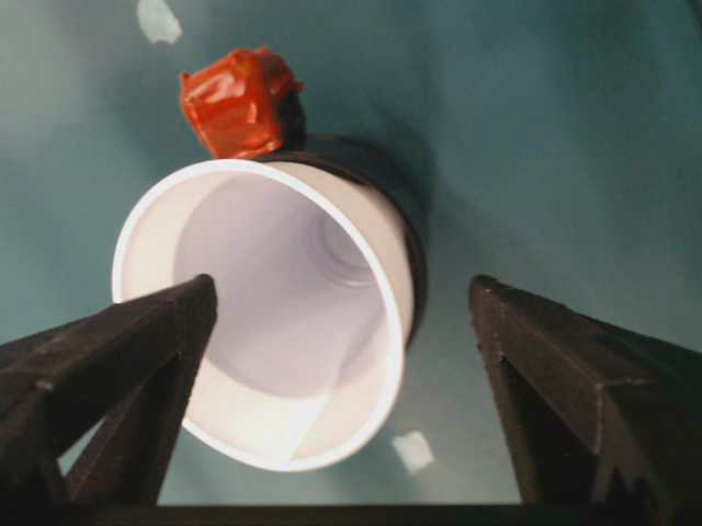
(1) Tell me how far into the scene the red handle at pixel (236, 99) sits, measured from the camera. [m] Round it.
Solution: 0.17 m
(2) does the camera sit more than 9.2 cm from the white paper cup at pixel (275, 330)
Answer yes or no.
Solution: yes
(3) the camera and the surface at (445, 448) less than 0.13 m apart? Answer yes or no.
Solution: no
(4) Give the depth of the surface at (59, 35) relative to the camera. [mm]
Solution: 239 mm
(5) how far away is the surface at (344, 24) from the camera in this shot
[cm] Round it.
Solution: 23 cm
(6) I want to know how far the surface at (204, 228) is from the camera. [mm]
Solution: 193 mm
